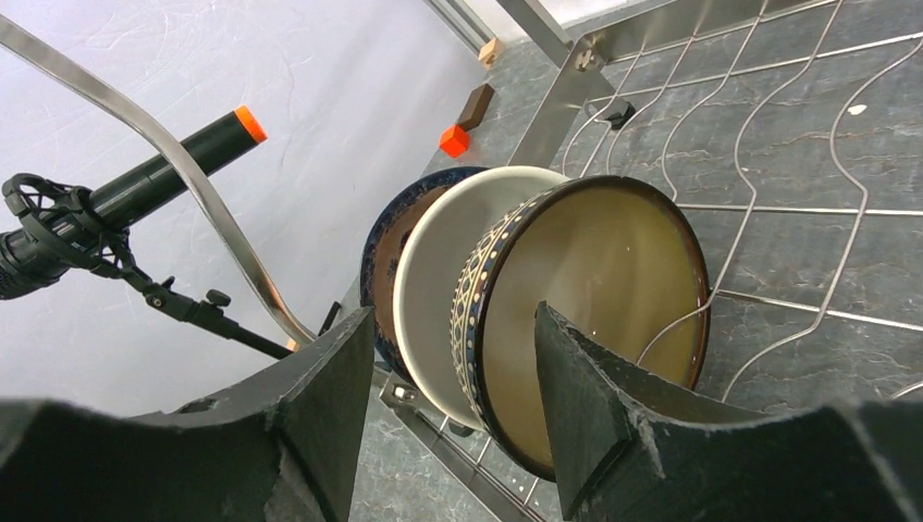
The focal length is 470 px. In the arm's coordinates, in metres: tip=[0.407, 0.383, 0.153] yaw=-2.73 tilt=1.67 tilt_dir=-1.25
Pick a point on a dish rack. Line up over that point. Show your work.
Dish rack: pixel (771, 89)
Spot straight below the gripper: (488, 339)
Gap right in the image ≈ 0.138 m
Gap up in the image ≈ 0.180 m
Image right, in the arm's axes = (cos(yaw), sin(yaw)) = (cos(-2.73), sin(-2.73)) = (-0.916, -0.400)
Image up, in the arm's axes = (-sin(yaw), cos(yaw)) = (0.400, -0.916)
Move = gap right × image right + gap up × image up = 0.138 × (-0.916, -0.400) + 0.180 × (0.400, -0.916) = (-0.054, -0.220) m
New position = tip + move = (0.407, 0.383) + (-0.054, -0.220) = (0.353, 0.163) m
Distance to move = √((-0.054)² + (-0.220)²) = 0.227 m
Lined up to begin with (within 0.02 m)? 0.227 ≥ 0.02, so no
